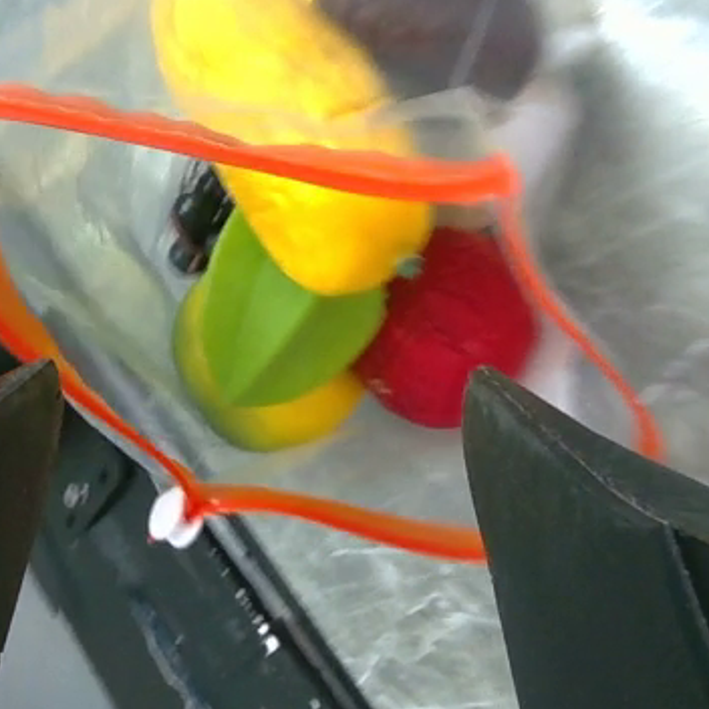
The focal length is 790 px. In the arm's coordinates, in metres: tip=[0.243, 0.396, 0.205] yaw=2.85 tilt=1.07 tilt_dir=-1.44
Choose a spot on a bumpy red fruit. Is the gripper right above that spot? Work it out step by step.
Bumpy red fruit: pixel (458, 319)
Where the gripper would land: (573, 356)
Error right in the image ≈ -0.009 m
Error up in the image ≈ 0.013 m
Image right, in the arm's axes = (cos(yaw), sin(yaw)) = (cos(2.85), sin(2.85)) = (-0.958, 0.287)
Image up, in the arm's axes = (-sin(yaw), cos(yaw)) = (-0.287, -0.958)
Move = error right × image right + error up × image up = -0.009 × (-0.958, 0.287) + 0.013 × (-0.287, -0.958) = (0.005, -0.015) m
Goal = tip + move = (0.243, 0.396) + (0.005, -0.015) = (0.248, 0.381) m
Length of the move = √(0.005² + (-0.015)²) = 0.016 m
Lined up (within 0.02 m)? 0.016 < 0.02, so yes
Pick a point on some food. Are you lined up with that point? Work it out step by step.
Food: pixel (256, 67)
Where the gripper would land: (573, 356)
Error right in the image ≈ -0.029 m
Error up in the image ≈ 0.076 m
Image right, in the arm's axes = (cos(yaw), sin(yaw)) = (cos(2.85), sin(2.85)) = (-0.958, 0.287)
Image up, in the arm's axes = (-sin(yaw), cos(yaw)) = (-0.287, -0.958)
Move = error right × image right + error up × image up = -0.029 × (-0.958, 0.287) + 0.076 × (-0.287, -0.958) = (0.006, -0.081) m
Goal = tip + move = (0.243, 0.396) + (0.006, -0.081) = (0.249, 0.315) m
Length of the move = √(0.006² + (-0.081)²) = 0.081 m
Lined up (within 0.02 m)? 0.081 ≥ 0.02, so no
